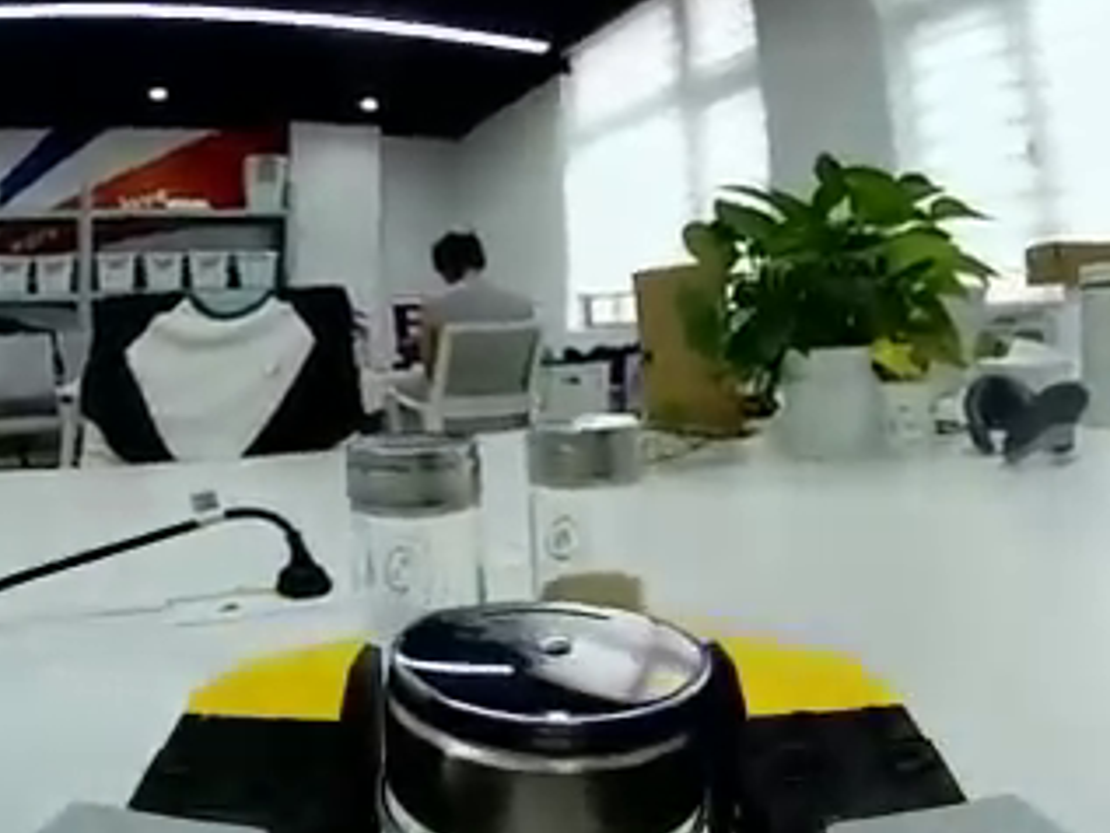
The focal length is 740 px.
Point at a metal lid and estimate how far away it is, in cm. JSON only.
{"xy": [397, 470], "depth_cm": 26.8}
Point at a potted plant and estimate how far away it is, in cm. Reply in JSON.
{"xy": [842, 278], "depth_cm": 79.0}
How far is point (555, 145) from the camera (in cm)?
459.7
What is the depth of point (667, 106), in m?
3.619
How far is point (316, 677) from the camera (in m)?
0.091
